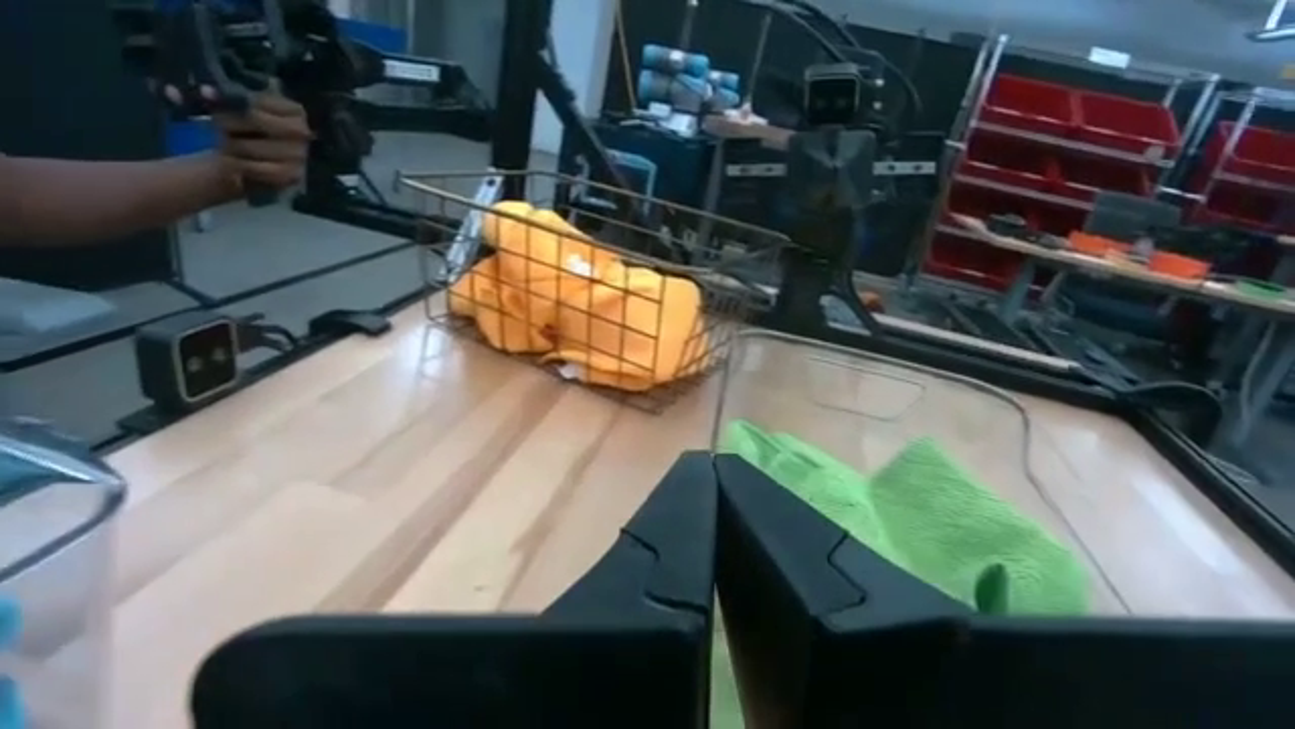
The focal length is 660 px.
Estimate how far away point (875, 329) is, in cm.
73.3
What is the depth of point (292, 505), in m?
0.331
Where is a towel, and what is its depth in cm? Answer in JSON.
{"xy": [563, 304], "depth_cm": 51.8}
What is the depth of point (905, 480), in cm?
30.5
